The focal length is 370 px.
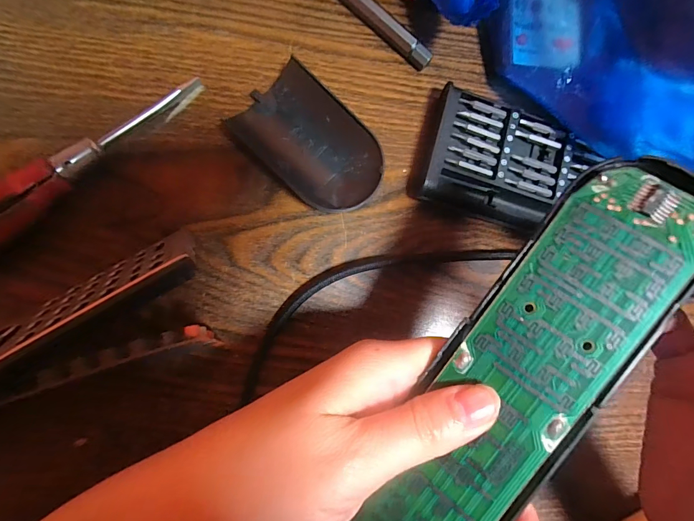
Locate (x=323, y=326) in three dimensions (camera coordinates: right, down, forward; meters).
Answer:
(-0.012, 0.034, 0.192)

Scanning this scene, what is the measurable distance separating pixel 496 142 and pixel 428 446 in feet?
0.521

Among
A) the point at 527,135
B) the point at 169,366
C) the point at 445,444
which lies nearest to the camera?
the point at 445,444

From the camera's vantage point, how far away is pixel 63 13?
7.21 inches

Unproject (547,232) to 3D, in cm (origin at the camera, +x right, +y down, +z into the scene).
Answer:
(6.6, -0.9, 12.3)

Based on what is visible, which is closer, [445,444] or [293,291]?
[445,444]

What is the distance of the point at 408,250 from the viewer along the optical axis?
0.202 m

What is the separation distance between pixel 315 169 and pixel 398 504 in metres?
0.150

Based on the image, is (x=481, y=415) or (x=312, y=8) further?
(x=312, y=8)

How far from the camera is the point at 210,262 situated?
0.186 m

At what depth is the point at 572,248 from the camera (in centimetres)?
12.0

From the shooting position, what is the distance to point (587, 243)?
0.119m

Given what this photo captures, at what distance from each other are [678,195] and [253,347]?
17.5cm

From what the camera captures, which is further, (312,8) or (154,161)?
(312,8)

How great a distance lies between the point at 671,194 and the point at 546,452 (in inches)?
3.48

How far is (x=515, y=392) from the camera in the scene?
122mm

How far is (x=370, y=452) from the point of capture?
0.356 ft

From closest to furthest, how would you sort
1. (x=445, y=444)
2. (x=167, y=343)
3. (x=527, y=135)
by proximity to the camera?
(x=445, y=444), (x=167, y=343), (x=527, y=135)

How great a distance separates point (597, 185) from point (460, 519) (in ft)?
0.387

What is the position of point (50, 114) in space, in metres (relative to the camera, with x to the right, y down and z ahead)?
(-0.142, -0.070, 0.178)

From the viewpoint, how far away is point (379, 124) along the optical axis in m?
0.205

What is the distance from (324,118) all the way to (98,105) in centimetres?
11.2

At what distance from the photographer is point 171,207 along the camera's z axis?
0.183 meters
